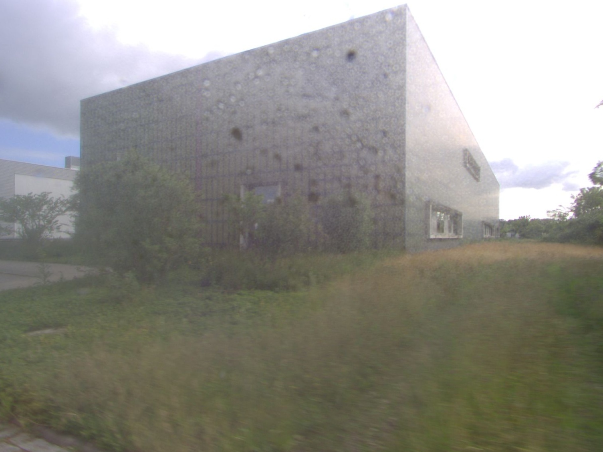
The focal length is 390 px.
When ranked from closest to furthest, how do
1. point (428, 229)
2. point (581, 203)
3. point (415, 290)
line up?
point (415, 290) → point (428, 229) → point (581, 203)

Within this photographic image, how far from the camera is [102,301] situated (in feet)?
22.7

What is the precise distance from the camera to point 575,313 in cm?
716

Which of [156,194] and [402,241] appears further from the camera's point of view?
[402,241]

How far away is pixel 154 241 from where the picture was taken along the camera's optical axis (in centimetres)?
889

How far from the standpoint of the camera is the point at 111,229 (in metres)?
9.92

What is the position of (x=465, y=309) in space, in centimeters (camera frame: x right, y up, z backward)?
(306, -151, -753)

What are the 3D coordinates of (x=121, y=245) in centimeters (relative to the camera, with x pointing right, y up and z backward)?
(-399, -41, -850)

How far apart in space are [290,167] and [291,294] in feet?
41.0

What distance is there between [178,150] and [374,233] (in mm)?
12742

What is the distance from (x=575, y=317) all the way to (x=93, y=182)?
32.7 ft

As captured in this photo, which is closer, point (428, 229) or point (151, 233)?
point (151, 233)

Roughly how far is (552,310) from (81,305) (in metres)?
8.07

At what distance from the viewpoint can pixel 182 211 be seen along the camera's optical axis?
30.0 ft

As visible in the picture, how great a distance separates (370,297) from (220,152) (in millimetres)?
16207

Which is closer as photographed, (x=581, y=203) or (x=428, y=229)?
(x=428, y=229)

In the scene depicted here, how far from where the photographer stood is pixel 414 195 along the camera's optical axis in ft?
57.3

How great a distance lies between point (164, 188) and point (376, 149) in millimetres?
10620

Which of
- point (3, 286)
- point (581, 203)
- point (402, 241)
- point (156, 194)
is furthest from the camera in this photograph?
point (581, 203)

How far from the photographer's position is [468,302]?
320 inches

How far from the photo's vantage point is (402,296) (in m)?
7.55

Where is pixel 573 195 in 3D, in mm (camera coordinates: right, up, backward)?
(41104, 4366, -61797)

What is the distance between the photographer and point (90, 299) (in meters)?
6.93
